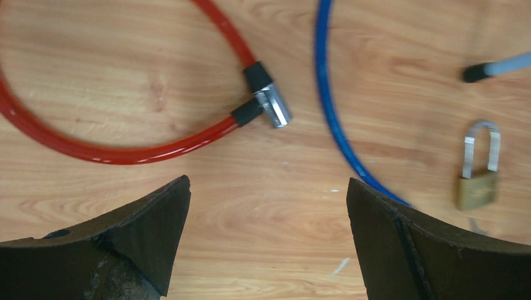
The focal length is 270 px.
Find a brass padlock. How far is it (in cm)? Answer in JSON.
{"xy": [478, 185], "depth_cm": 34.4}
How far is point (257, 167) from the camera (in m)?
0.280
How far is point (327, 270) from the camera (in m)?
0.336
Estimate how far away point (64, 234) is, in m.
0.074
